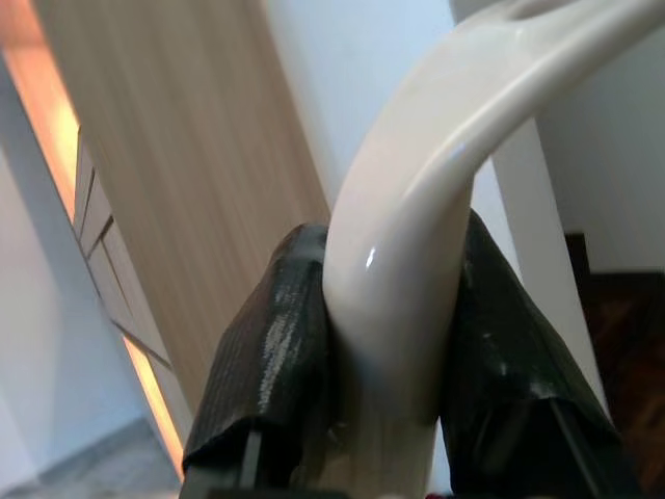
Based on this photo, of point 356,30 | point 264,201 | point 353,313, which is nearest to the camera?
point 353,313

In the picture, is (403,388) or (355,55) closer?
(403,388)

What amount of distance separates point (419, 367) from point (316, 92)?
2.818 feet

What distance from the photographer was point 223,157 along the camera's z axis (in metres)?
0.84

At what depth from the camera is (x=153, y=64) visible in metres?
0.80

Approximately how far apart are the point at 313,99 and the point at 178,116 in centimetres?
27.0

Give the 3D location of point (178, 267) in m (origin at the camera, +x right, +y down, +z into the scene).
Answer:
(-0.305, 0.047, 0.819)

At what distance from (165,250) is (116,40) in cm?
40.5

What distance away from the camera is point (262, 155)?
0.88m

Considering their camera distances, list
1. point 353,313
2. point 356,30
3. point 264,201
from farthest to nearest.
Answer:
point 264,201, point 356,30, point 353,313

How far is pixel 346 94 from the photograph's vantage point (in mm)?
801

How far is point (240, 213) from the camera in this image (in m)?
0.86

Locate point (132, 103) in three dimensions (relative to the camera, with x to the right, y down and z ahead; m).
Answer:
(-0.380, -0.264, 0.788)

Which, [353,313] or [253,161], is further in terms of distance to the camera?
[253,161]

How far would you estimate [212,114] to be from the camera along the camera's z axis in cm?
83.1

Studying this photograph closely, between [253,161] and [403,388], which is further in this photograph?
[253,161]

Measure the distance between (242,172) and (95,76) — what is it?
0.32 metres

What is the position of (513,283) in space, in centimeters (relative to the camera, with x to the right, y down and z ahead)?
(2.8, 0.6, 6.5)

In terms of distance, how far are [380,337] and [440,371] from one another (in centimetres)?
1.3

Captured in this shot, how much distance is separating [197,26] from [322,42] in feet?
0.82

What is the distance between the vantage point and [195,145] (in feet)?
2.69

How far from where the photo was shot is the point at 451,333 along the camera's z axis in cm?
6.4

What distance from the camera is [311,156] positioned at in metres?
0.93
